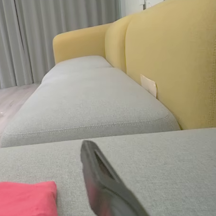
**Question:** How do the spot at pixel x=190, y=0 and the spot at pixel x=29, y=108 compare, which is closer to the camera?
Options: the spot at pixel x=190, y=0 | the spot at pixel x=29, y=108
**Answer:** the spot at pixel x=190, y=0

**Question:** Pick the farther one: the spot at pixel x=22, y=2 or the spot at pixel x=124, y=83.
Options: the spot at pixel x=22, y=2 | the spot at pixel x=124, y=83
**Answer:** the spot at pixel x=22, y=2

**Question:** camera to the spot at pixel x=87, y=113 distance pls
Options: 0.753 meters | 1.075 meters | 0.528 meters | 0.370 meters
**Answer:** 0.753 meters

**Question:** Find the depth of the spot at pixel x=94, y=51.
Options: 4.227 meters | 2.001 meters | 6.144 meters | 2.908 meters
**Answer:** 2.908 meters

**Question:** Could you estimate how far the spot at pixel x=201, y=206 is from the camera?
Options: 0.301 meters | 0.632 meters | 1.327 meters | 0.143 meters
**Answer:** 0.301 meters

